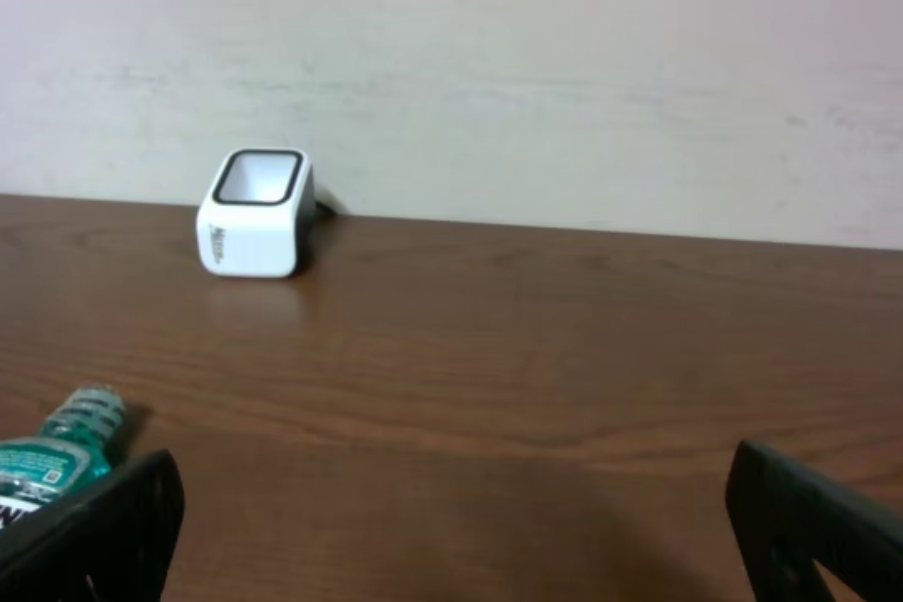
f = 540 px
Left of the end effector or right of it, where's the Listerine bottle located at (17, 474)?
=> For alignment with the Listerine bottle located at (17, 474), the direction of travel is left.
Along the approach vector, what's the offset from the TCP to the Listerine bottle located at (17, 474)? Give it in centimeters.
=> Along where the gripper points, the separation between its tips and the Listerine bottle located at (17, 474) is 11.4 centimeters.
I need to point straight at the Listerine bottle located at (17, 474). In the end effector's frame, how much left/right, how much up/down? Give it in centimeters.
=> Aligning the claw with the Listerine bottle located at (17, 474) in the tool frame takes 19.3 centimeters to the left and 10.1 centimeters down.
